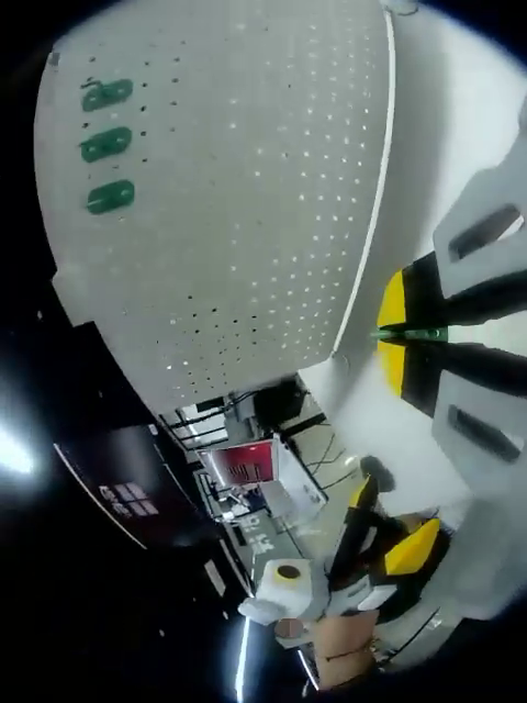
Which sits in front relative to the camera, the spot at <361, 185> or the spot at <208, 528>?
The spot at <361, 185>

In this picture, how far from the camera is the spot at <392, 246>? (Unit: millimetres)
Roughly 267mm

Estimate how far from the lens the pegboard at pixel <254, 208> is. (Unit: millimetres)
Roughly 208mm

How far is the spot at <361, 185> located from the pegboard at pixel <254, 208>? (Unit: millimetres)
Roughly 146mm

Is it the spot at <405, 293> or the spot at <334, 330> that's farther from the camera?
The spot at <334, 330>

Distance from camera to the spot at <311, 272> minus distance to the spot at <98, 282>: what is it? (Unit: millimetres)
Roughly 116mm

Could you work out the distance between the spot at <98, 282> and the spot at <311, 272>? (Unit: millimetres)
Roughly 258mm

